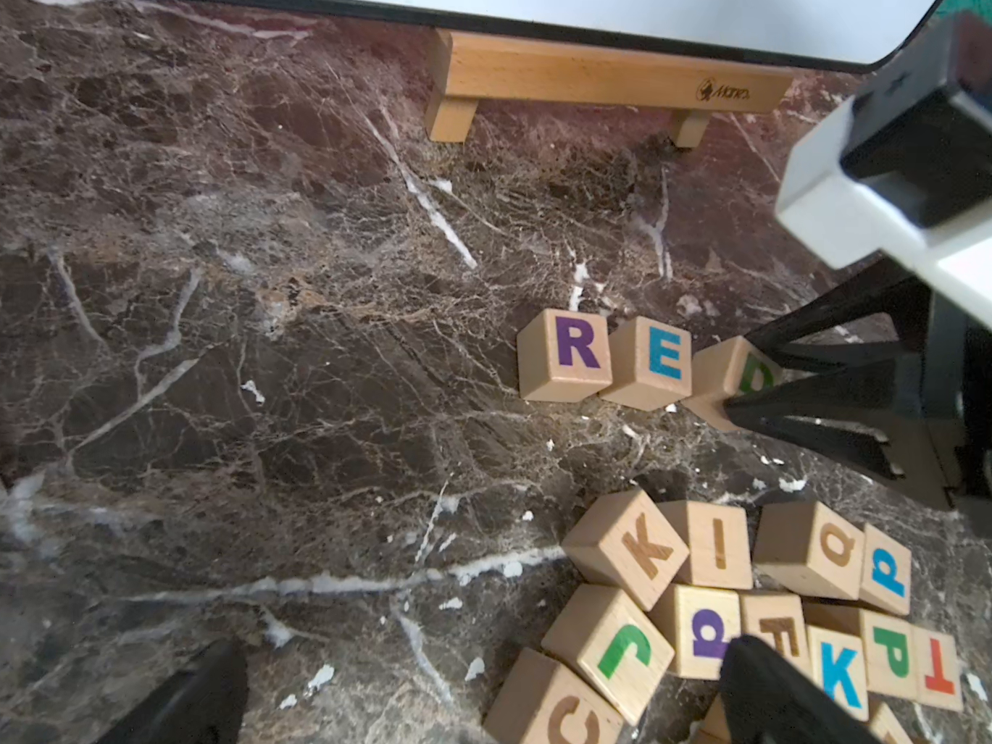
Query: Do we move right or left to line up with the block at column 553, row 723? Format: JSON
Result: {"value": "right"}
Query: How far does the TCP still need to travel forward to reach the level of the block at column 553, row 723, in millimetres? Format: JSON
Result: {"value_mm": 30}
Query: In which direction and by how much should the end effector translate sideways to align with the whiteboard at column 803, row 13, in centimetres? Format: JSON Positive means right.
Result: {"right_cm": 16.9}
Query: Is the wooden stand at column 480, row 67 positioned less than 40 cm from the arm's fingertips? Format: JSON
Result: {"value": true}
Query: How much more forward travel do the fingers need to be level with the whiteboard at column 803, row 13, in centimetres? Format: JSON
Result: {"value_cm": 24.1}
